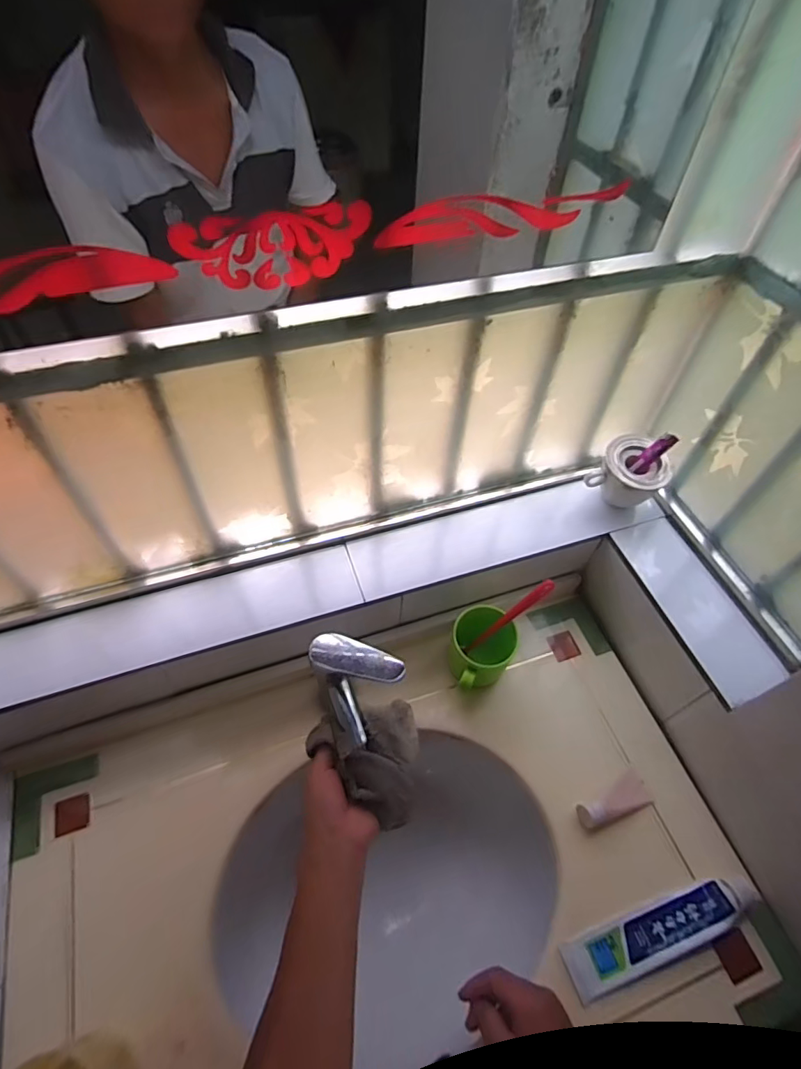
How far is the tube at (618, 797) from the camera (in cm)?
62.1
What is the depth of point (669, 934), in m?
0.53
